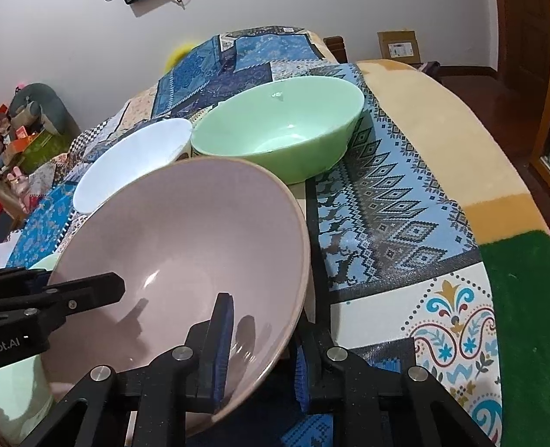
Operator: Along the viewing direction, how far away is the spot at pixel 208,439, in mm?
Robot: 98 millimeters
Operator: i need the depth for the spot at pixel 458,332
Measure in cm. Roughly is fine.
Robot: 9 centimeters
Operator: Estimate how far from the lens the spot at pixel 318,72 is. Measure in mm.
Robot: 277 millimeters
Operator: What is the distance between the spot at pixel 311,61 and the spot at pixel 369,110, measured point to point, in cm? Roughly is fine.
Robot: 37 centimeters
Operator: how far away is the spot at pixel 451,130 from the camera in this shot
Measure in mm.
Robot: 169 millimeters
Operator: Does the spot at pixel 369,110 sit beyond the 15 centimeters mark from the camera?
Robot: yes
